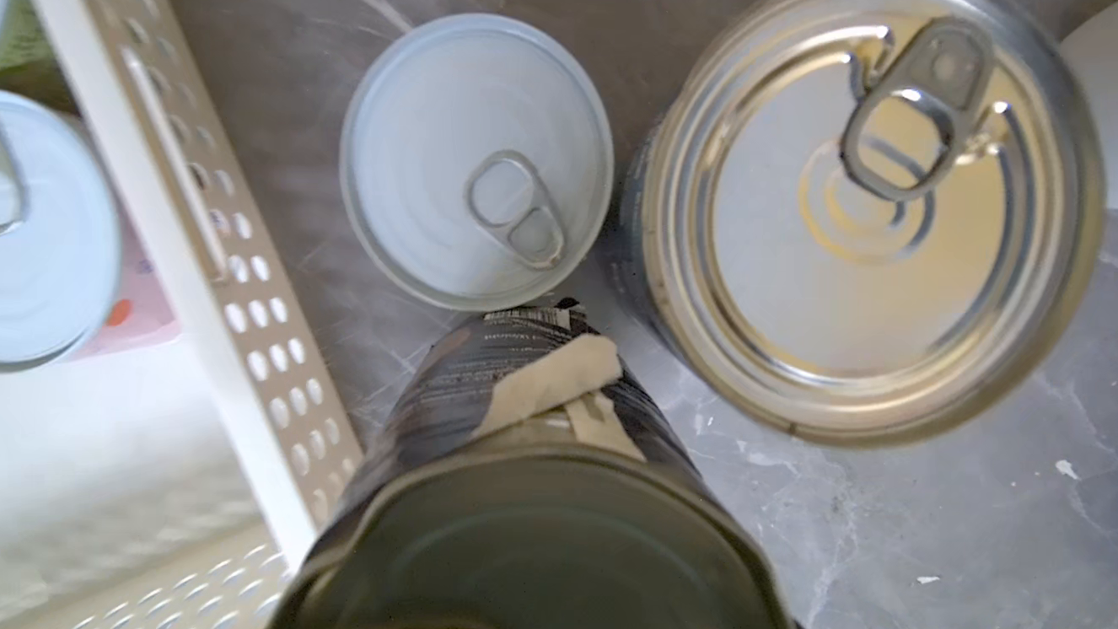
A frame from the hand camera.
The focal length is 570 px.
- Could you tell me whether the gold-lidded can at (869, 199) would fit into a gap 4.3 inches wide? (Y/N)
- Y
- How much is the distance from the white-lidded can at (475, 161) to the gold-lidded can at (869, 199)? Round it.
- 4 inches
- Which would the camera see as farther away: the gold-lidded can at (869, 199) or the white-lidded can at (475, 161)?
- the white-lidded can
